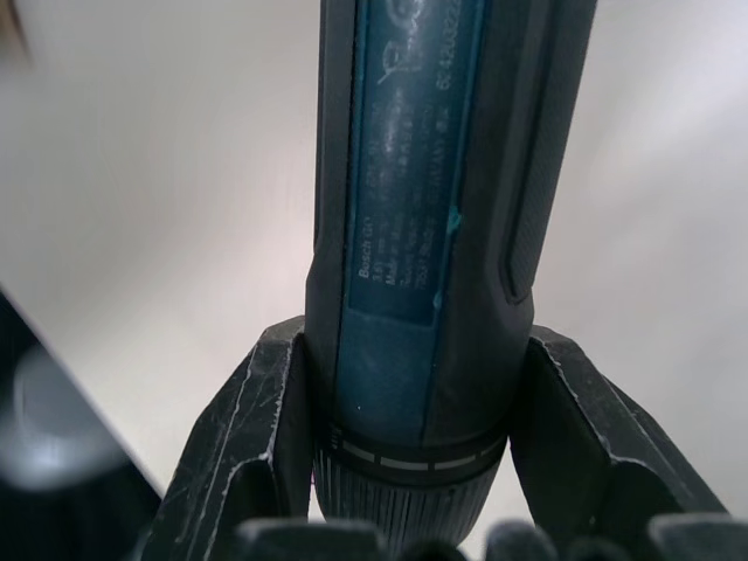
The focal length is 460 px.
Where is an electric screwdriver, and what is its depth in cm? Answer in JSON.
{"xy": [448, 96], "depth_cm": 5.5}
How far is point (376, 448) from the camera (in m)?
0.07
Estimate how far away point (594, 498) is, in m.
0.06
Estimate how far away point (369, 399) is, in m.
0.07
